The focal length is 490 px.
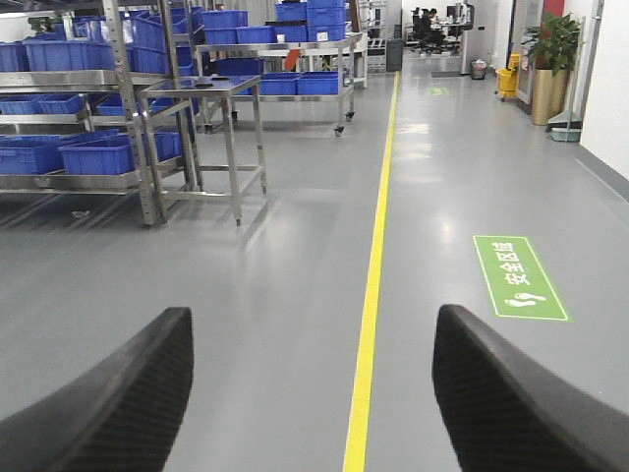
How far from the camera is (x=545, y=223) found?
2724 mm

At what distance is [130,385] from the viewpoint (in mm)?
81

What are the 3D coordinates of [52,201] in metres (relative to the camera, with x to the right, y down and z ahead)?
(-1.817, -0.137, 3.374)

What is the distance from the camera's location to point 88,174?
2.659 m

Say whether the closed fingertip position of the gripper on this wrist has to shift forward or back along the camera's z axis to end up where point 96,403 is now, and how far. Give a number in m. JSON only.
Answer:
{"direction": "back", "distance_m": 0.045}

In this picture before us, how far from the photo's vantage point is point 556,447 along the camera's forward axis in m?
0.065

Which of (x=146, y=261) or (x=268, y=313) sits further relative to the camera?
(x=146, y=261)

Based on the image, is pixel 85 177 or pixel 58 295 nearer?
pixel 58 295

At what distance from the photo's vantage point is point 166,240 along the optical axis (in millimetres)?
2708

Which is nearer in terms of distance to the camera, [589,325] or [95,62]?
[589,325]

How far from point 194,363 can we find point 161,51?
329.4 cm

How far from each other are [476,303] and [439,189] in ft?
4.590

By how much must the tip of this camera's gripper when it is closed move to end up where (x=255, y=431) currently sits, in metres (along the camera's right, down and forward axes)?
(-0.182, 0.593, 1.331)

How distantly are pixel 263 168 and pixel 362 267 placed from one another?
50.94 inches

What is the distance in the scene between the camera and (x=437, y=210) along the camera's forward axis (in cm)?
294.2

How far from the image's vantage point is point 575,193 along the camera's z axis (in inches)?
123.37

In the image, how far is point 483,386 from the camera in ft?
0.283

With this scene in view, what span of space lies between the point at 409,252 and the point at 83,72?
6.121 feet

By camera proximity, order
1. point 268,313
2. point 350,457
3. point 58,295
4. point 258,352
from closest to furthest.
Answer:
point 350,457 < point 258,352 < point 268,313 < point 58,295

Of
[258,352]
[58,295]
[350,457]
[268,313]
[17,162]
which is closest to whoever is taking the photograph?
[350,457]

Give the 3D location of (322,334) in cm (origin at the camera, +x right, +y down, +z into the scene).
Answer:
(2.4, 43.5, 186.0)

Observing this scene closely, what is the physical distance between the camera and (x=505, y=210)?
2905 millimetres

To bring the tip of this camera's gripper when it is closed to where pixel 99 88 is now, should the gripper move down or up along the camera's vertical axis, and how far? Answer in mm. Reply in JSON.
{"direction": "up", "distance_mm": 706}

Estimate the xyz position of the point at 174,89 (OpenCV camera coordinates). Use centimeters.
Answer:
(-77.6, -71.6, 266.9)

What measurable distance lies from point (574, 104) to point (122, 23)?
3715mm

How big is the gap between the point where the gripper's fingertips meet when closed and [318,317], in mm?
1883

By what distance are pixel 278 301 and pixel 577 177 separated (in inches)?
96.64
